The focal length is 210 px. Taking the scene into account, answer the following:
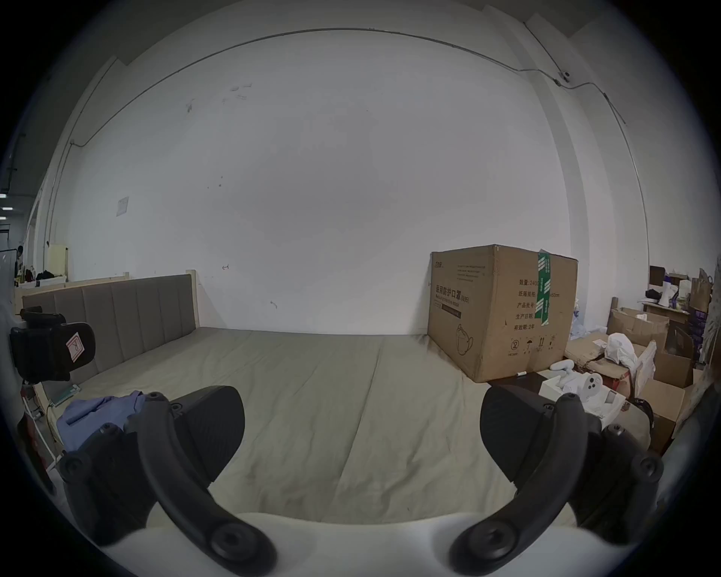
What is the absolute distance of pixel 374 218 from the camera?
1171 mm

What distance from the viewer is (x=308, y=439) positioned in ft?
1.330

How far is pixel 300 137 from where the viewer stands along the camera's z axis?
1.091 meters

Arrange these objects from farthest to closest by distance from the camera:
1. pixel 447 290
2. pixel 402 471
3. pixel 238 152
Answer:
pixel 238 152 → pixel 447 290 → pixel 402 471

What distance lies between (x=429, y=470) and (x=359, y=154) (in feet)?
4.717

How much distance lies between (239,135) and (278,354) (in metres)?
1.435

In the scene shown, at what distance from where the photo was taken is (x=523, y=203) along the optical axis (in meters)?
1.168

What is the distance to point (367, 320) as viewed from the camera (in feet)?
4.035

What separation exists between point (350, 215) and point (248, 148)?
853 millimetres

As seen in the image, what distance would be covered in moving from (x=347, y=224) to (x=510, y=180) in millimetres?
1216

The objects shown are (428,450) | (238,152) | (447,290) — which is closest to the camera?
(428,450)

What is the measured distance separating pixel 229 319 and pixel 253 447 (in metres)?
1.039

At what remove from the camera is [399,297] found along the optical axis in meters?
1.227

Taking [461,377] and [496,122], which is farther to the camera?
[496,122]

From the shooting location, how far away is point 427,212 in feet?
3.859

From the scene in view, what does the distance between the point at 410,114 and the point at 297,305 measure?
144.8 cm

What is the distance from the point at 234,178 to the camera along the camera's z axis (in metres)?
1.095

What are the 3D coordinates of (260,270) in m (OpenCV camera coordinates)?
(-0.588, -0.108, 1.170)

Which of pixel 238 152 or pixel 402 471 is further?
pixel 238 152

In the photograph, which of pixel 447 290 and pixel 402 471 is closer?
pixel 402 471

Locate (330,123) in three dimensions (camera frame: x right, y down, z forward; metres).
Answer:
(-0.192, -1.057, 1.088)

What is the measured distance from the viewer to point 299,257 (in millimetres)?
1175

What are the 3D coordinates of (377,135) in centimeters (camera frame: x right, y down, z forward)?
(11.0, -95.7, 111.0)
